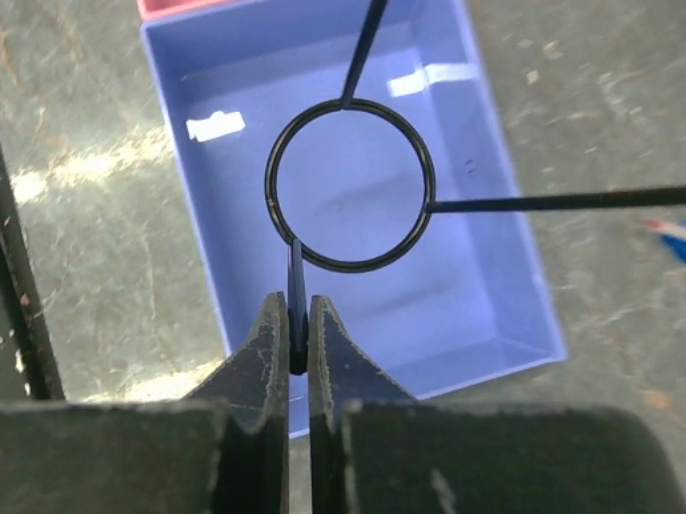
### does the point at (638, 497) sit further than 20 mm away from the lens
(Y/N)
Y

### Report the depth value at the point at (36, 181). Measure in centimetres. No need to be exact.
32 cm

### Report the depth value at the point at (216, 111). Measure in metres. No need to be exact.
0.33 m

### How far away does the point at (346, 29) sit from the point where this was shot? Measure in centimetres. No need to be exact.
33 cm

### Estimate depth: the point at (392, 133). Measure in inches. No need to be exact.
13 in

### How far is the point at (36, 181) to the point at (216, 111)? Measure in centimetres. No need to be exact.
12 cm

